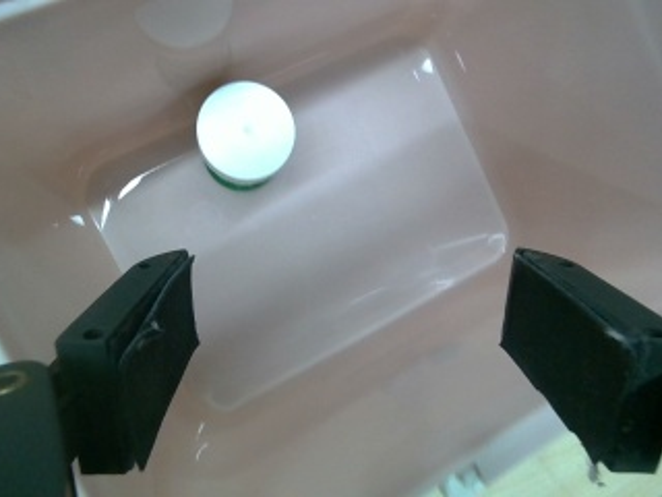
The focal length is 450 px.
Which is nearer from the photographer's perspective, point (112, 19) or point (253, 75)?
point (112, 19)

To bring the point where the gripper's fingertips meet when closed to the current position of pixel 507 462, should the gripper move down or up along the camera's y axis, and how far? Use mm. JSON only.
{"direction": "down", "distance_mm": 54}

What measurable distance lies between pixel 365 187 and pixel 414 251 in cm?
4.6

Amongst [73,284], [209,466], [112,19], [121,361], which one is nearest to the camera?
[121,361]

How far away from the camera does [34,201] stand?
0.525 ft

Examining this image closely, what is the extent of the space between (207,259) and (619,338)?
0.194 m

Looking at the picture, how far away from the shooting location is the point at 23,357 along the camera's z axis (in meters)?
0.106

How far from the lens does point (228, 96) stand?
18.1 centimetres

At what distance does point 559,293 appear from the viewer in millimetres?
84

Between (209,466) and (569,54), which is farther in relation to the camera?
(209,466)

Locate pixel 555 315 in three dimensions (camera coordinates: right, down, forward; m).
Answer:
(0.041, 0.012, 0.085)

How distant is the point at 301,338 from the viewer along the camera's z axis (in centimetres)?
24.5

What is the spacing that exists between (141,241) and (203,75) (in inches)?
3.43

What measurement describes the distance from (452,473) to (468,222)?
0.167 metres

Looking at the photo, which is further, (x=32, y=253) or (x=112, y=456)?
(x=32, y=253)

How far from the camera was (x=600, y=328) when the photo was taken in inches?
2.92

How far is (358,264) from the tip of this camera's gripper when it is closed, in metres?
0.138

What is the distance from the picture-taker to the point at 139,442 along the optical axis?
7.1 centimetres

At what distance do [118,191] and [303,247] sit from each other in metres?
0.098

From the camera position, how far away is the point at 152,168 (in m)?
0.223

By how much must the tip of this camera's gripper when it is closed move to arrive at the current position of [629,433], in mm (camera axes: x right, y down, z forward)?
(43, 21, -41)

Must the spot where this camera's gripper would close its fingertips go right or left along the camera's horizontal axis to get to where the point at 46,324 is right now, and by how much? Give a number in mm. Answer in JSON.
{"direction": "left", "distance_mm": 86}

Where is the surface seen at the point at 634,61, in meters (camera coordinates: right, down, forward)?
(0.108, -0.067, 0.166)

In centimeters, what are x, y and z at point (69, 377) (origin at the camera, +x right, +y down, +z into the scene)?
(-3.9, 1.9, 6.4)

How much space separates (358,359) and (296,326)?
1.58 inches

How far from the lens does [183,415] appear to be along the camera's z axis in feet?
0.750

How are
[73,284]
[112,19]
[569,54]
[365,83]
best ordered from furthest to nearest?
1. [365,83]
2. [569,54]
3. [73,284]
4. [112,19]
